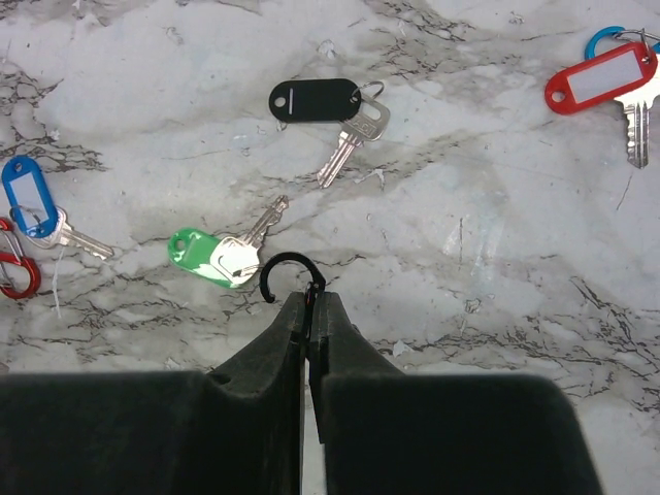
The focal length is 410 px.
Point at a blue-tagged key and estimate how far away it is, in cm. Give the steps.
Location: (33, 211)
Opposite edges: (12, 159), (43, 236)
Size in the image = sqrt((43 - 12)**2 + (236 - 159)**2) = 83 px
Actual size ~ 4.8 cm
Distance = focal length * actual size / size in the image = 410 * 4.8 / 83 = 23.7 cm
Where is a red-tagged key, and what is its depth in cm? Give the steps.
Location: (620, 71)
Opposite edges: (592, 58), (609, 99)
Size in the image = sqrt((609 - 592)**2 + (99 - 58)**2) = 44 px
Actual size ~ 2.2 cm
Distance = focal length * actual size / size in the image = 410 * 2.2 / 44 = 20.5 cm
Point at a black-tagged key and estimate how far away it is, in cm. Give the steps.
Location: (312, 100)
Opposite edges: (269, 101), (361, 99)
Size in the image = sqrt((361 - 269)**2 + (101 - 99)**2) = 92 px
Actual size ~ 4.9 cm
Distance = focal length * actual size / size in the image = 410 * 4.9 / 92 = 21.8 cm
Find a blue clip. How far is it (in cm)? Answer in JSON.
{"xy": [590, 52], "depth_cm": 19.9}
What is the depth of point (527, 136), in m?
0.20
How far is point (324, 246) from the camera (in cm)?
21.3
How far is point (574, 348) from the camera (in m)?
0.20
